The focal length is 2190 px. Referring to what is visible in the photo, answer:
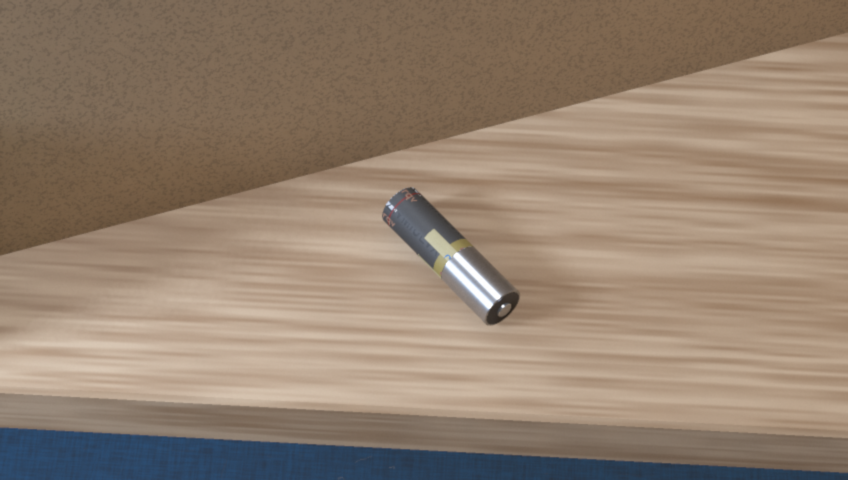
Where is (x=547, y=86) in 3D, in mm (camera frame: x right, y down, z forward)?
(51, -64, 908)

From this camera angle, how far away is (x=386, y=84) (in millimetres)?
872

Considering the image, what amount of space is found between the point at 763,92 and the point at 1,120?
0.324 m

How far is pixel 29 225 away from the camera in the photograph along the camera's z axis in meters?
0.868

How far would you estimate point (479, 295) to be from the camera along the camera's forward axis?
848mm

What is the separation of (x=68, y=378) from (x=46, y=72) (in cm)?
12.2

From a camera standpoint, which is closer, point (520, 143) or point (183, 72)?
point (183, 72)

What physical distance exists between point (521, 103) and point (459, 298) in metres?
0.096

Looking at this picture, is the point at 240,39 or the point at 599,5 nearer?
the point at 240,39

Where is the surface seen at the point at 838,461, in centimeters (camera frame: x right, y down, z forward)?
(16.1, 8.6, 84.7)

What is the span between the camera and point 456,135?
0.914 meters

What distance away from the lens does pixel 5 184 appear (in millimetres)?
843

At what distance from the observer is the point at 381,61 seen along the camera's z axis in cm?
86.0

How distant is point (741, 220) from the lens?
890 mm

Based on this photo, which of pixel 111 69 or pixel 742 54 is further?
pixel 742 54

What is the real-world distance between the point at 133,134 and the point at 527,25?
0.162 metres

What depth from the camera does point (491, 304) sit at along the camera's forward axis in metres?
0.845

